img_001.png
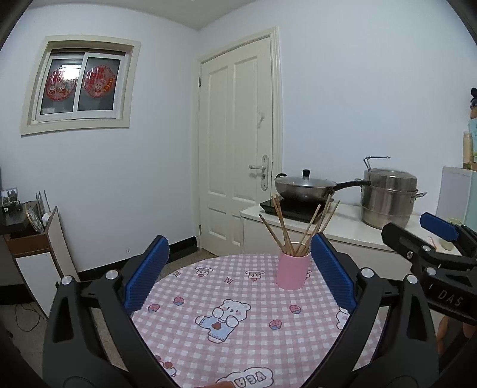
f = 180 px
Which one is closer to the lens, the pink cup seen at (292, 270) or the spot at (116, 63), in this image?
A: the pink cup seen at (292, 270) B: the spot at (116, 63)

A

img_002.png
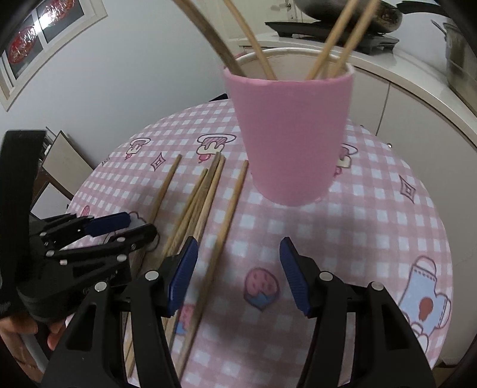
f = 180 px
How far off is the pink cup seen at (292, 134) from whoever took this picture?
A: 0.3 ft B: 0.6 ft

A

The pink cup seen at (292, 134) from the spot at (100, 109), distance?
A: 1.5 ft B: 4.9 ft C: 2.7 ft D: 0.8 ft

B

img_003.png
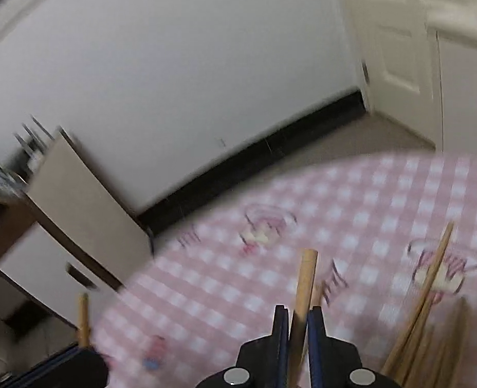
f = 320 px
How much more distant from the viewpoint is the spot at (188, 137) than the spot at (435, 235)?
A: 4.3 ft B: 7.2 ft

A

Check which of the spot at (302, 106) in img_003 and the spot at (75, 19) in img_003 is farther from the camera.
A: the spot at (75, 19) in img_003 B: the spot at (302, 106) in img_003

B

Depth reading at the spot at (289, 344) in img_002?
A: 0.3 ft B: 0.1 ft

A

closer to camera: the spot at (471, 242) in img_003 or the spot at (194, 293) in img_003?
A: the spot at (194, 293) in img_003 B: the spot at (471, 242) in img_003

B

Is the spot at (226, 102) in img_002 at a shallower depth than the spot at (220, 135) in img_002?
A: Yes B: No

B

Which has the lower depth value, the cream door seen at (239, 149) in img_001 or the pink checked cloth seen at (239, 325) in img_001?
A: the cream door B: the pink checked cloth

B

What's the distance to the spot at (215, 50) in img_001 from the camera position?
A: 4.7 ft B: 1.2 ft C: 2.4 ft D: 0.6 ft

A

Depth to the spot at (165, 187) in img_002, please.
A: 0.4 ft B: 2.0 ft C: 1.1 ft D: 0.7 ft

D

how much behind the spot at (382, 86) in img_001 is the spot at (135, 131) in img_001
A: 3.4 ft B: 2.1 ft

B

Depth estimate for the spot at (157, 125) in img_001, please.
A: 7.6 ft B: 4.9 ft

B

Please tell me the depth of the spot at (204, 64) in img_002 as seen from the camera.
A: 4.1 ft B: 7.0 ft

A

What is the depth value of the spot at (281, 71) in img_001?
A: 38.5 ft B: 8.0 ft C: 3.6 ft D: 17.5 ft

C

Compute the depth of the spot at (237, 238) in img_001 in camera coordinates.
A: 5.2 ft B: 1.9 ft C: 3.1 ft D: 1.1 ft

A

